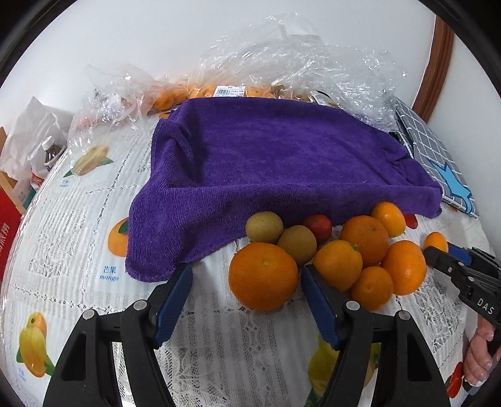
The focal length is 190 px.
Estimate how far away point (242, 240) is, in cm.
13.8
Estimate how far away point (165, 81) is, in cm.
27.5
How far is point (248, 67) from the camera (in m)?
0.304
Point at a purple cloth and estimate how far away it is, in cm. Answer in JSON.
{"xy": [228, 158], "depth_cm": 19.6}
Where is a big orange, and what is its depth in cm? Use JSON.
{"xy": [263, 273], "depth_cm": 9.5}
